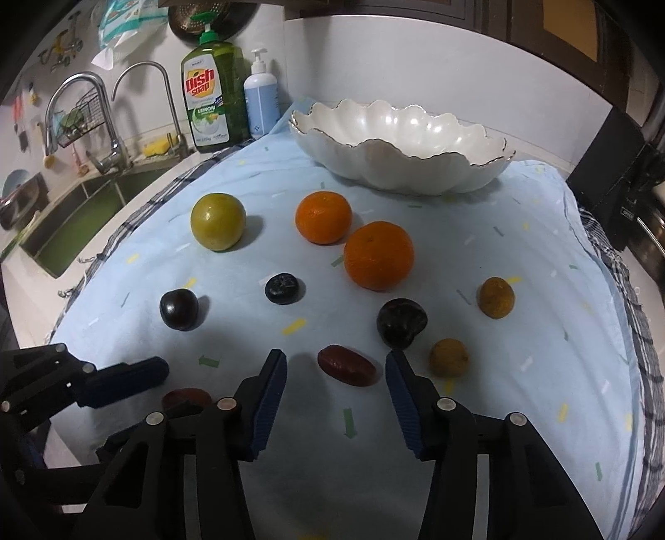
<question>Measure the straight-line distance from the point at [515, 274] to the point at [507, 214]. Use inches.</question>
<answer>roughly 4.2 inches</answer>
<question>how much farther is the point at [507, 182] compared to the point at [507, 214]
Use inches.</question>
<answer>By about 2.3 inches.</answer>
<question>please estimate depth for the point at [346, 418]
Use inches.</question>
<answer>I'd say 4.5 inches.</answer>
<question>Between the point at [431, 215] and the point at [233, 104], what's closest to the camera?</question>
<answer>The point at [431, 215] is closer.</answer>
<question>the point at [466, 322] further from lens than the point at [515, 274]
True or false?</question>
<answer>false</answer>
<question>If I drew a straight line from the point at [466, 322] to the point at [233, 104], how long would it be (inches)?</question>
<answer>Just about 18.6 inches.</answer>
